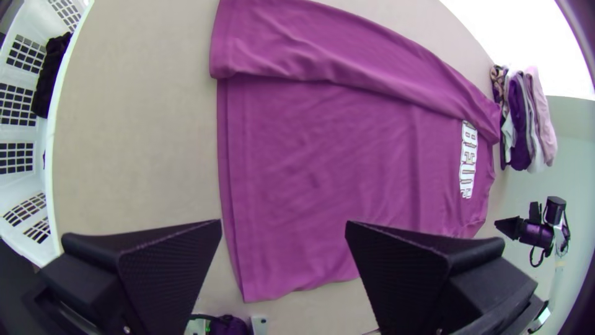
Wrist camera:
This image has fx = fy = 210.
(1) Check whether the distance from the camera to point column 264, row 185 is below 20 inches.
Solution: Yes
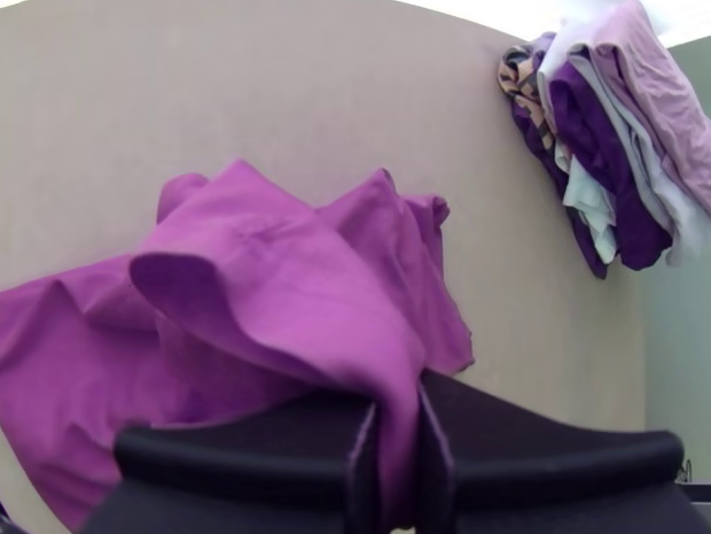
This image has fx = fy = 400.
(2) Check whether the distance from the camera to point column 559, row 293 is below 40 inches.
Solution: Yes
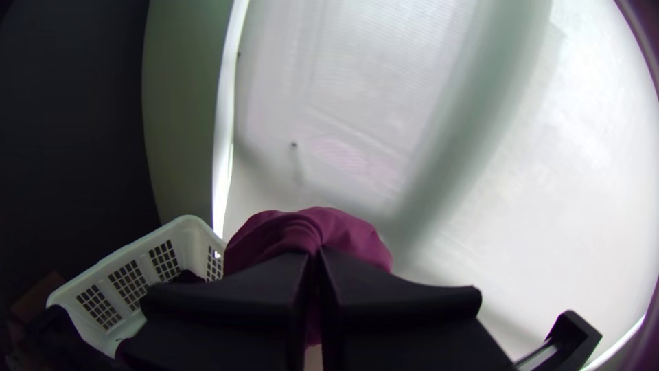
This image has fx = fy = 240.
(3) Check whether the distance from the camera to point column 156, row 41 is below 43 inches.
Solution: Yes
